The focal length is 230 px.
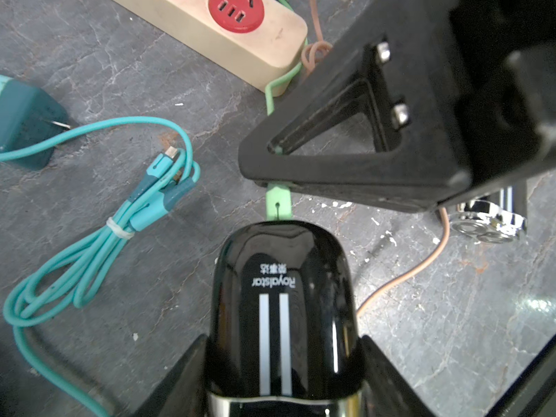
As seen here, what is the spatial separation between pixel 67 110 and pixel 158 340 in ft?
0.491

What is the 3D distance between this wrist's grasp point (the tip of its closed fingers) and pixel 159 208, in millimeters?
94

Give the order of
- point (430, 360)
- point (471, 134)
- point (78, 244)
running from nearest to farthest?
1. point (471, 134)
2. point (78, 244)
3. point (430, 360)

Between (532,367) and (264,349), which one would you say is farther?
(532,367)

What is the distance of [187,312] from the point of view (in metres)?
0.145

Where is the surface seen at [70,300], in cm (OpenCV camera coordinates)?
(-10.5, 4.4, 12.1)

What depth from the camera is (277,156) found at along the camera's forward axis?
0.094 m

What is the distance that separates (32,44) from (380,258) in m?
0.278

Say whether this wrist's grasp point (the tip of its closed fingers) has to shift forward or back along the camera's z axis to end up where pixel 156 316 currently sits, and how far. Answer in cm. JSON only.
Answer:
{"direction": "forward", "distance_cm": 4.7}

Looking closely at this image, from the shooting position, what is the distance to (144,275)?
145 mm

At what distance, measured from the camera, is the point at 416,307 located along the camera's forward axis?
17.1cm

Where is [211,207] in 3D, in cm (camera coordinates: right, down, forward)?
(-4.5, 0.0, 16.0)

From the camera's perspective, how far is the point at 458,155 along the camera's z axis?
0.062 meters

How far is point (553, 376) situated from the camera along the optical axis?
0.581 feet

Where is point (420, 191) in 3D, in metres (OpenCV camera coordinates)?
(0.044, -0.005, 0.071)

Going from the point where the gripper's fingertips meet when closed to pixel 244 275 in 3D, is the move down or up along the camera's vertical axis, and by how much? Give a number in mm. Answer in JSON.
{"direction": "up", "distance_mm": 30}

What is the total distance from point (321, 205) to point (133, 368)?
15.0 cm

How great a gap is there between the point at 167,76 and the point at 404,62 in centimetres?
16.4

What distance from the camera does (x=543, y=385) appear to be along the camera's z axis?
0.174 meters

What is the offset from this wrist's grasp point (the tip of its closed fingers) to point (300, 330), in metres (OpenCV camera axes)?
(0.005, -0.016, -0.022)

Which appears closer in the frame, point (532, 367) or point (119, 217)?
point (119, 217)

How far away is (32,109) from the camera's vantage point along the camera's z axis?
0.431 feet

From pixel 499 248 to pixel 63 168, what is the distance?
33.0cm

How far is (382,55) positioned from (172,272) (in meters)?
0.150

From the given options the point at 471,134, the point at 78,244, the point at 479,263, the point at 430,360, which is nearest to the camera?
the point at 471,134

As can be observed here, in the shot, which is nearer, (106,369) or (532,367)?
(106,369)

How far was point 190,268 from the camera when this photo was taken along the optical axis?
0.150 metres
